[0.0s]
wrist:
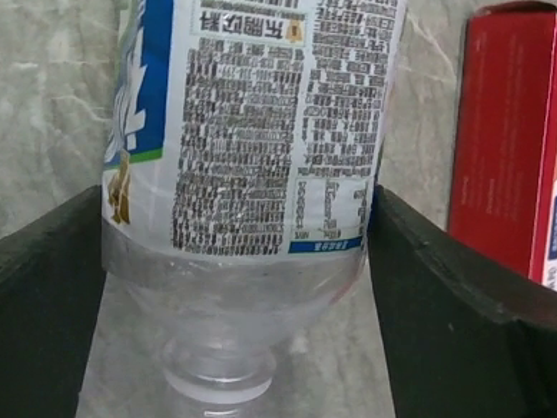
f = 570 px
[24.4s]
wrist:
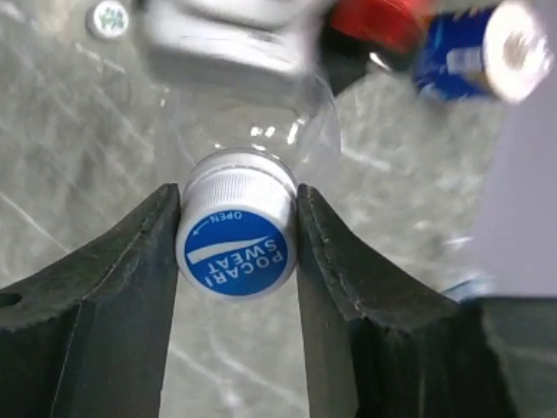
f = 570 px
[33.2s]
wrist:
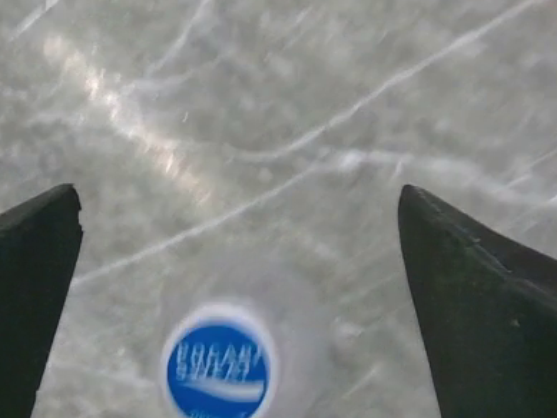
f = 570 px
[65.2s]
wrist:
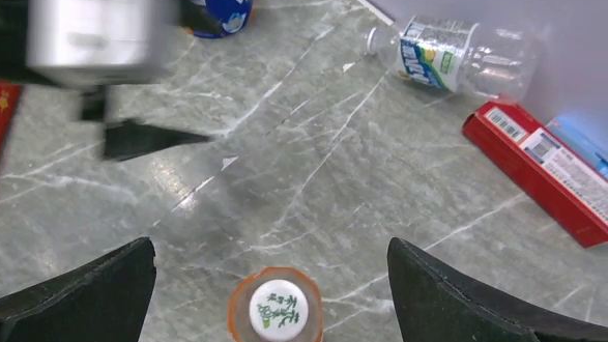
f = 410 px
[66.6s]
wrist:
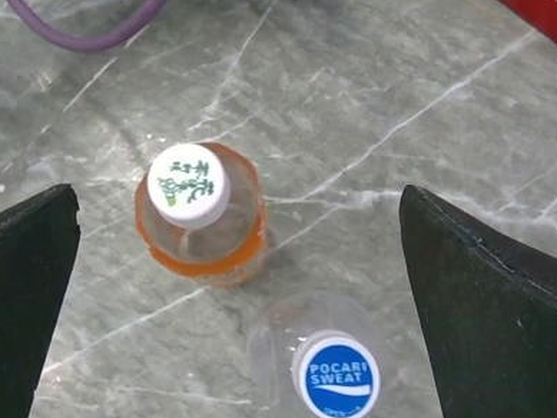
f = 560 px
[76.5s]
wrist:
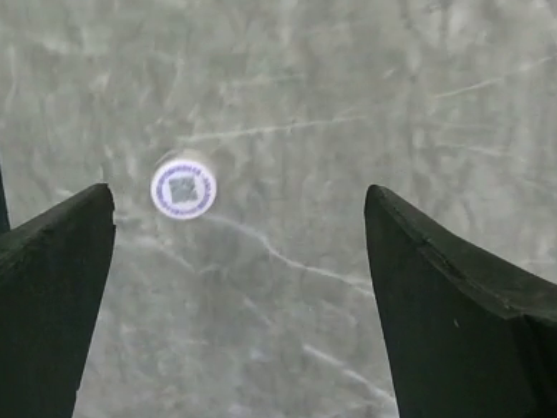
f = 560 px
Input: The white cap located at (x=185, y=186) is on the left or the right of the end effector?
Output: Left.
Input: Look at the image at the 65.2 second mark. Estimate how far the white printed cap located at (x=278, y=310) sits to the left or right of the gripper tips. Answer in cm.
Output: Right: 0.2 cm.
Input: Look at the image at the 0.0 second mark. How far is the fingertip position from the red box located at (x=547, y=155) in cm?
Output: About 11.3 cm.
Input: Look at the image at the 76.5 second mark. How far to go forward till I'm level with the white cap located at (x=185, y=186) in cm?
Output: About 5.9 cm.
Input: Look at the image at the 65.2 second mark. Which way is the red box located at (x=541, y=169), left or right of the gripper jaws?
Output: Right.
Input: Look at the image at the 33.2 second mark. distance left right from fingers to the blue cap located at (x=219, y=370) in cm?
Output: Left: 0.3 cm.
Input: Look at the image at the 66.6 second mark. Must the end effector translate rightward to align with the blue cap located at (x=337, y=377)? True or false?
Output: True.
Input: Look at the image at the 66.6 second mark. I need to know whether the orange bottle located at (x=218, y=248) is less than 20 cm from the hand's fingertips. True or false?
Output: True.
